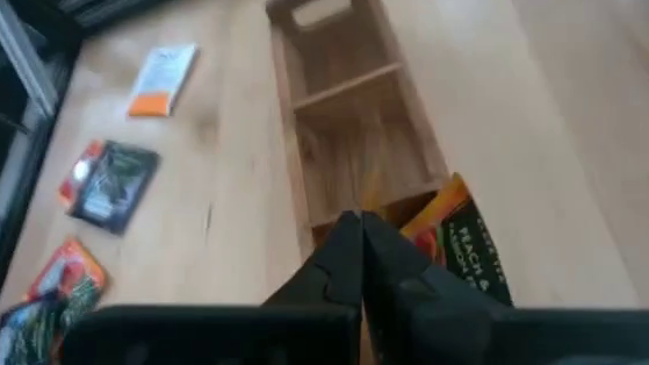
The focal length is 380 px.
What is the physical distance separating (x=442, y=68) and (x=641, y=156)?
12.3 centimetres

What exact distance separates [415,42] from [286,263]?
182mm

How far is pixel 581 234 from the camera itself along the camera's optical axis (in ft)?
0.61

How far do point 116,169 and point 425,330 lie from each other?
0.34m

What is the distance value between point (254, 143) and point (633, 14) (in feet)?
0.85

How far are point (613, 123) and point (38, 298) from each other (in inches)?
16.84

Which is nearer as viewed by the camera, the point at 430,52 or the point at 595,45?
the point at 595,45

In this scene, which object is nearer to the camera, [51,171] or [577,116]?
[577,116]

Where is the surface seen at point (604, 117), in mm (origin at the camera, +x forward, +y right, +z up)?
(203, 153, 35)

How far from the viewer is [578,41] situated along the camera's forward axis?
225mm

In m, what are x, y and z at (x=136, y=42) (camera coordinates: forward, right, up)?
(0.432, -0.220, 0.163)

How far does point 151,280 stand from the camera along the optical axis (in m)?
0.28

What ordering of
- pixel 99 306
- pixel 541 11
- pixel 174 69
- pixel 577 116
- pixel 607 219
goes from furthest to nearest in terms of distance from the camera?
pixel 174 69 > pixel 99 306 > pixel 541 11 > pixel 577 116 > pixel 607 219

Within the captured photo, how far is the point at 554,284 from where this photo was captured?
7.19 inches

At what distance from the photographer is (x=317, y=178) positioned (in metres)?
0.23

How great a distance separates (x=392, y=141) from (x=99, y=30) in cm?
44.6

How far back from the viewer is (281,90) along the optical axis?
0.780ft

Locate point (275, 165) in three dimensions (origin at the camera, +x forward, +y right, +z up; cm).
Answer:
(27.8, -3.6, 1.3)

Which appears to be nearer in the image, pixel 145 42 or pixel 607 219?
pixel 607 219

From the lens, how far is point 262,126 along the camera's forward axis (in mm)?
299

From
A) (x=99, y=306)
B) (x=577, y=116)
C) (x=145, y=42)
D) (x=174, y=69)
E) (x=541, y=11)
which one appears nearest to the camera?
(x=577, y=116)

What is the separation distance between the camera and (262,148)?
0.29m

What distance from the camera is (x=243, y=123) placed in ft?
1.01
